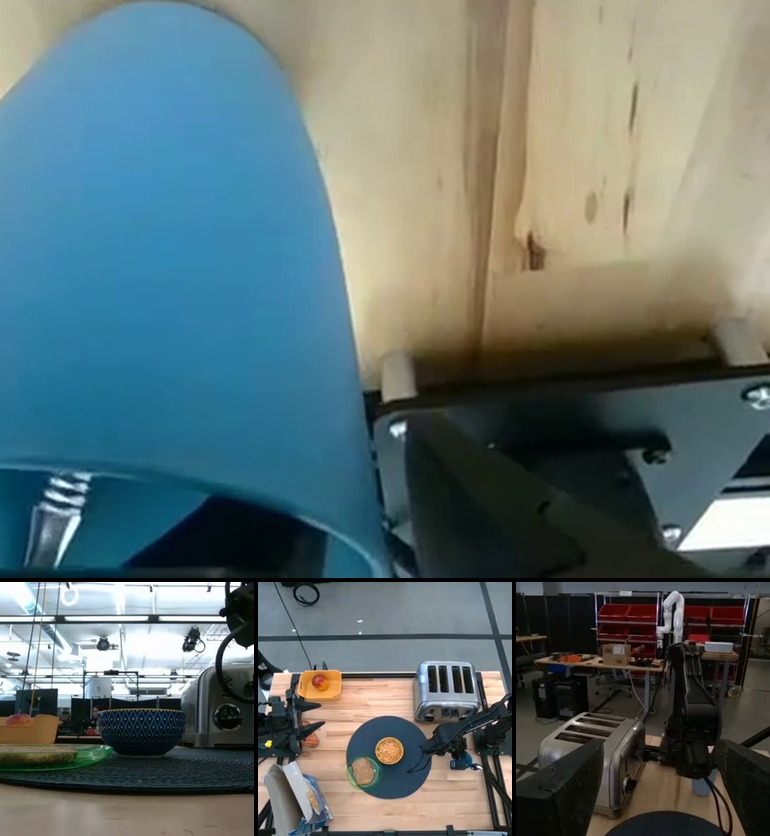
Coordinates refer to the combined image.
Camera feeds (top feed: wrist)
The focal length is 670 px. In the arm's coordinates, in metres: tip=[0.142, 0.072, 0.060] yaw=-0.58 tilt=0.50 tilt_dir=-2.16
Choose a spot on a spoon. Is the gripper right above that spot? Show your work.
Spoon: at (52, 519)
Going straight down, the gripper lands at: (375, 428)
Error right in the picture ~ -0.056 m
Error up in the picture ~ -0.017 m
Picture right, in the arm's axes = (cos(yaw), sin(yaw)) = (cos(-0.58), sin(-0.58)) = (0.836, -0.548)
Picture up, in the arm's axes = (-sin(yaw), cos(yaw)) = (0.548, 0.836)
Move = error right * picture right + error up * picture up = -0.056 * (0.836, -0.548) + (-0.017) * (0.548, 0.836) = (-0.056, 0.016) m
Target = tip + move = (0.142, 0.072) + (-0.056, 0.016) = (0.086, 0.088) m
Distance to move = sqrt((-0.056)**2 + 0.016**2) = 0.058 m
Lined up (within 0.02 m)? 0.058 >= 0.02, so no
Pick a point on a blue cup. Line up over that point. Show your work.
Blue cup: at (87, 294)
Going straight down, the gripper lands at: (375, 428)
Error right in the picture ~ -0.036 m
Error up in the picture ~ 0.039 m
Picture right, in the arm's axes = (cos(yaw), sin(yaw)) = (cos(-0.58), sin(-0.58)) = (0.836, -0.548)
Picture up, in the arm's axes = (-sin(yaw), cos(yaw)) = (0.548, 0.836)
Move = error right * picture right + error up * picture up = -0.036 * (0.836, -0.548) + 0.039 * (0.548, 0.836) = (-0.009, 0.052) m
Target = tip + move = (0.142, 0.072) + (-0.009, 0.052) = (0.133, 0.124) m
Distance to move = sqrt((-0.009)**2 + 0.052**2) = 0.053 m
Lined up to begin with (within 0.02 m)? 0.053 >= 0.02, so no
